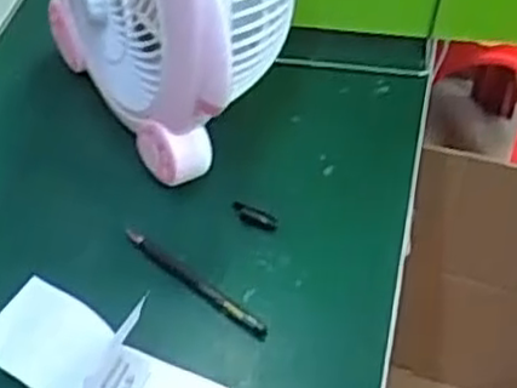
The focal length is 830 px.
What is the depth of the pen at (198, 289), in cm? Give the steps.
Opposite edges: (125, 232), (267, 335)
Real size across the line of sight ~ 13.0 cm
Size in pixels = sqrt((267 - 125)**2 + (335 - 232)**2) = 175 px
Distance from the camera = focal length * real size / size in pixels = 830 * 13.0 / 175 = 61.7 cm
